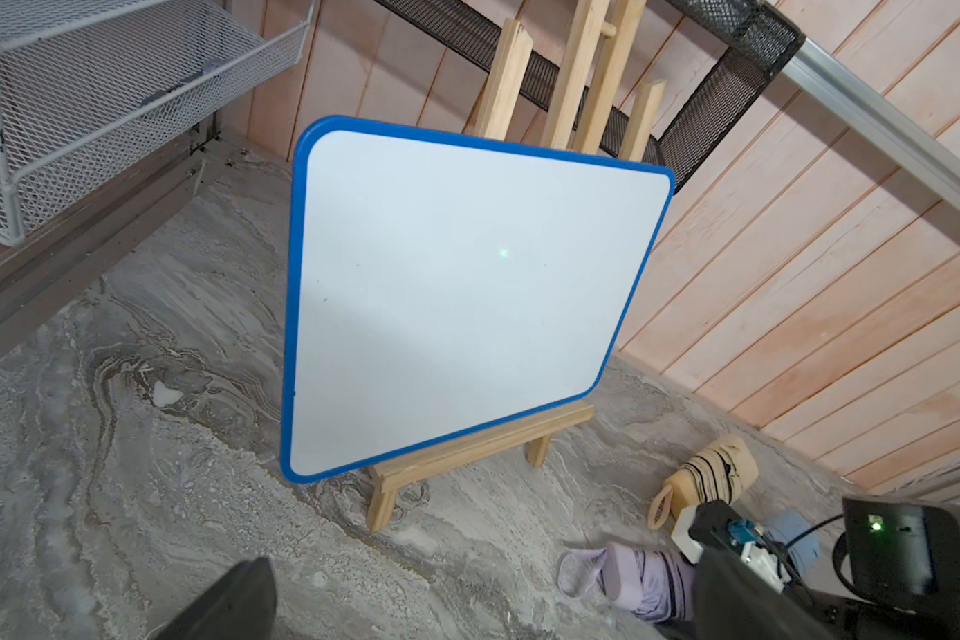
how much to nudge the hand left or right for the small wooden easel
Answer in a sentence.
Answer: I need to move sideways to line up with the small wooden easel, and the move is 0.3 inches right.
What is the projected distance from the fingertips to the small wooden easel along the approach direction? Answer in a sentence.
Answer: The remaining forward travel before the fingers are even with the small wooden easel is 8.6 inches.
